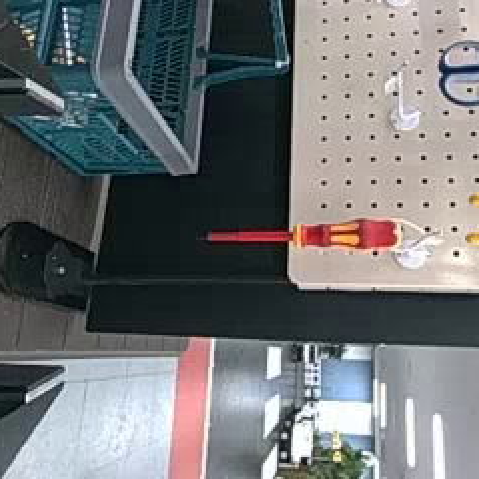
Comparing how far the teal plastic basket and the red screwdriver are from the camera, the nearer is the red screwdriver.
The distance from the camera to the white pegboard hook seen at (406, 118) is 51 cm.
